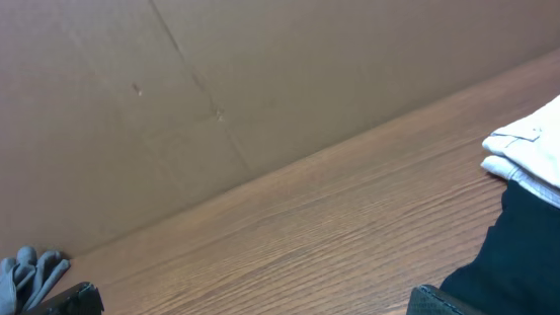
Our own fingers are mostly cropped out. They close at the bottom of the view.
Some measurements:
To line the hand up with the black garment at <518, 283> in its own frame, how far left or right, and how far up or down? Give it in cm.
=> Right 19.8cm / down 10.0cm.
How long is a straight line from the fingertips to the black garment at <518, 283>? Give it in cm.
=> About 25.1cm.
